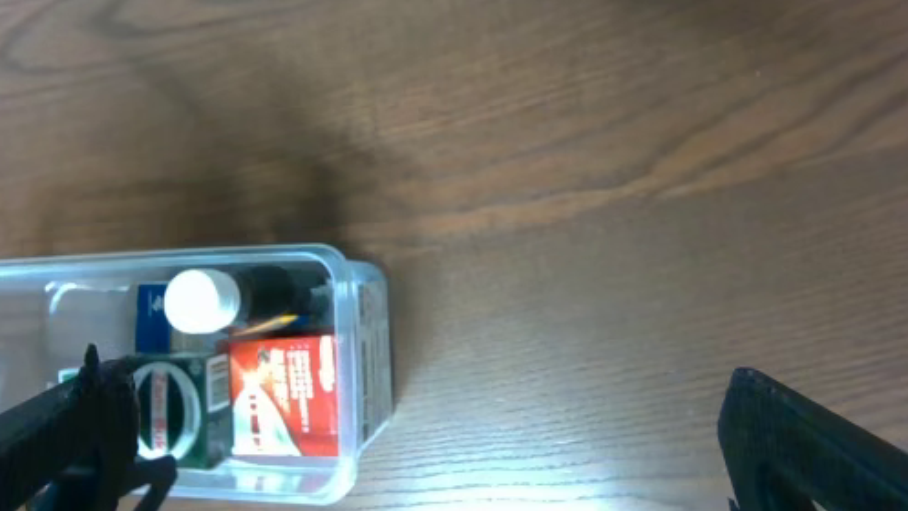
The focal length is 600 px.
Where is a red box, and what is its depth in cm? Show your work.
Position in the image: (284, 393)
Edge pixels: (284, 338), (284, 455)
Size in the image = 455 - 338 = 117 px
Physical size: about 6.6 cm
Depth = focal length * physical size / size in the image = 600 * 6.6 / 117 = 33.8 cm
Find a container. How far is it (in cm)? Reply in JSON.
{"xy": [0, 322], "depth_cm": 43.2}
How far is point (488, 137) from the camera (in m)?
0.392
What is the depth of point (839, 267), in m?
0.331
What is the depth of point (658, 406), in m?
0.349
